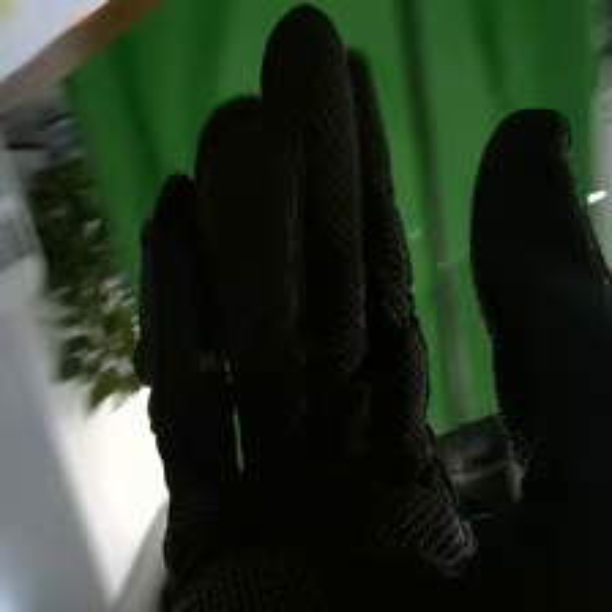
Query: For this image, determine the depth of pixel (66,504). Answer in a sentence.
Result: The distance between the lens and pixel (66,504) is 7.8 ft.
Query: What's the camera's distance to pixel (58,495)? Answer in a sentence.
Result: The image puts pixel (58,495) at a depth of 7.7 ft.
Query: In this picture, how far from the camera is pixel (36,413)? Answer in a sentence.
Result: The camera is separated from pixel (36,413) by 7.4 ft.
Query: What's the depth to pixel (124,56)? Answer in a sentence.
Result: Seen from the camera, pixel (124,56) lies at a depth of 3.9 ft.
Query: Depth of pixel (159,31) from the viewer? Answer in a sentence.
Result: The camera sees pixel (159,31) at a depth of 3.9 ft.
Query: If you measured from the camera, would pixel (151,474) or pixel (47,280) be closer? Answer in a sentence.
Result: The nearer to the camera, of pixel (151,474) and pixel (47,280), is pixel (47,280).
